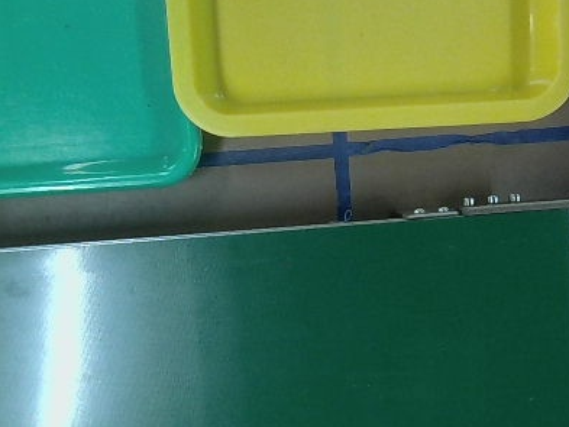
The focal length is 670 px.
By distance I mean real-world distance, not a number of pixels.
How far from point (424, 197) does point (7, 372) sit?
0.294 meters

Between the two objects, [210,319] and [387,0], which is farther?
[387,0]

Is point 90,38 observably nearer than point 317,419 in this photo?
No

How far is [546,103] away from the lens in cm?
43.0

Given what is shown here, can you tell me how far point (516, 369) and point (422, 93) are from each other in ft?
0.641

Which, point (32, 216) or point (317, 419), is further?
point (32, 216)

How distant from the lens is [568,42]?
42.8cm

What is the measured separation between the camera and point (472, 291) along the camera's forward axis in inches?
15.83

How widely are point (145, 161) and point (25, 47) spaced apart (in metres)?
0.111

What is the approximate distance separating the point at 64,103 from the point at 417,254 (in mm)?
263

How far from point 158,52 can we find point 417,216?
0.694ft

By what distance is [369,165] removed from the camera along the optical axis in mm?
471

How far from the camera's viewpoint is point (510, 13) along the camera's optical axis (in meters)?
0.453

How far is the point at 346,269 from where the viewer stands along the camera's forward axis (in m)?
0.407

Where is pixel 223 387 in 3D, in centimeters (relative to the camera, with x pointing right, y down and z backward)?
(-3.8, 10.8, -41.9)

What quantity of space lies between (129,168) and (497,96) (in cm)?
25.3

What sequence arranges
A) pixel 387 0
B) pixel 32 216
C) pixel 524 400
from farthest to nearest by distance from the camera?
pixel 32 216 → pixel 387 0 → pixel 524 400

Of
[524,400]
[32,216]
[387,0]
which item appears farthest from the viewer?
[32,216]

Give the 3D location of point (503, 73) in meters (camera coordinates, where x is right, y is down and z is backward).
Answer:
(0.150, -0.097, -0.456)

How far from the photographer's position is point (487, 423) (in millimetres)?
407

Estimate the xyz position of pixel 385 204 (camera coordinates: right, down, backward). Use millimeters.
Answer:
(72, -6, -472)

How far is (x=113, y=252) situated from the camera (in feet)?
1.368

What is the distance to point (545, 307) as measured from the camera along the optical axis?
399 millimetres
